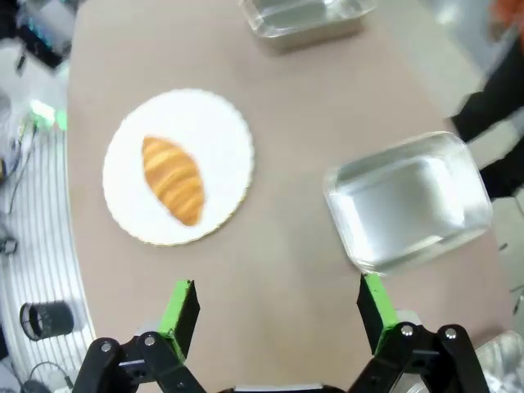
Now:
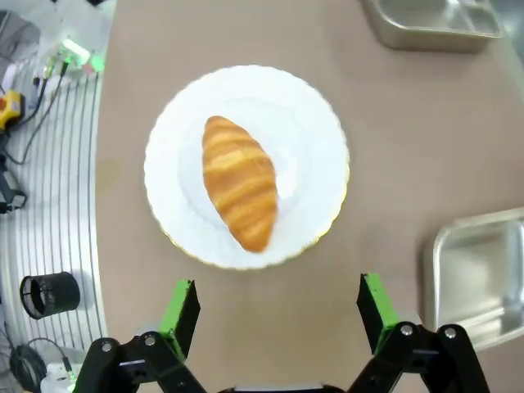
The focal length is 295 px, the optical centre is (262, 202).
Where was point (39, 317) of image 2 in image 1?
[38, 339]
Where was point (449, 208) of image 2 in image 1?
[348, 160]
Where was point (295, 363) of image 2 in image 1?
[244, 317]
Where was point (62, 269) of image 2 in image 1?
[55, 298]
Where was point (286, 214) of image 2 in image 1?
[210, 194]
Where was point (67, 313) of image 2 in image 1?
[64, 337]
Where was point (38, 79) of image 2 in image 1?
[13, 140]
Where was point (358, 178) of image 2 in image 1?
[263, 155]
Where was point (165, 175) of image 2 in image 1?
[120, 186]
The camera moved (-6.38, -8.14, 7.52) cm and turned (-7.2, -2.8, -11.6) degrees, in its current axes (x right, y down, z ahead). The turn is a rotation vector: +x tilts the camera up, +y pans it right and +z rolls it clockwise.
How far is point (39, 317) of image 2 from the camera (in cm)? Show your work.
Match in image 1: (38, 339)
Lens distortion: too large to triangulate
Depth by eye ≈ 39.5 cm
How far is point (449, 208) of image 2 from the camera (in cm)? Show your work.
Match in image 1: (348, 160)
Lens distortion: too large to triangulate
Depth by eye ≈ 28.1 cm
